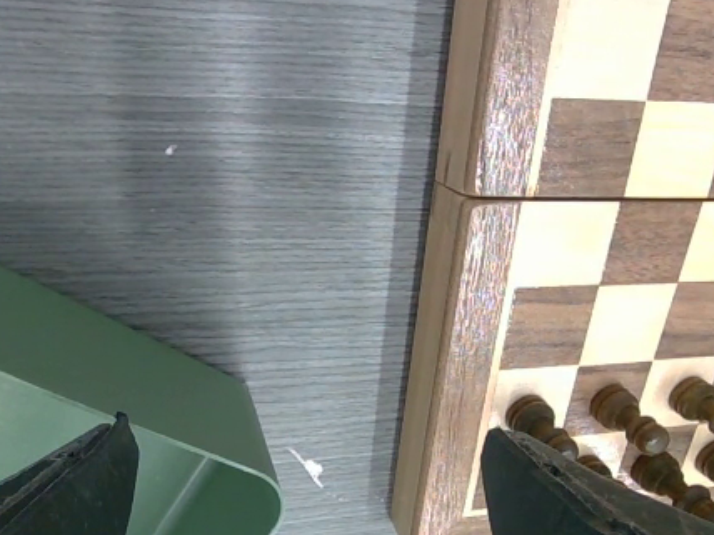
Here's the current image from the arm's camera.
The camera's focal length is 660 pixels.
<question>Forward distance along the tool axis, fingertips to the green tray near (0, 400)? Reply in plain English.</question>
<answer>Approximately 4.4 cm.</answer>
<question>Does the green tray lie on the left-hand or right-hand side of the gripper? Reply in plain English.</question>
<answer>My answer: left.</answer>
